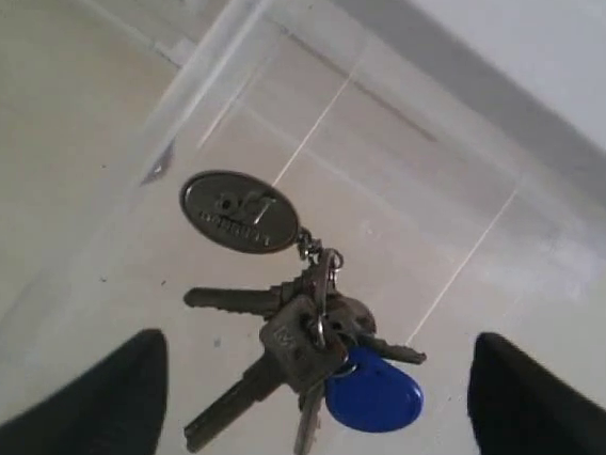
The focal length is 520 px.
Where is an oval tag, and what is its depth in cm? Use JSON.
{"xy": [233, 208], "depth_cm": 16.3}
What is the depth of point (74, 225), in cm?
29.2
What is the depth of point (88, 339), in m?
0.293
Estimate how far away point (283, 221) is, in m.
0.167
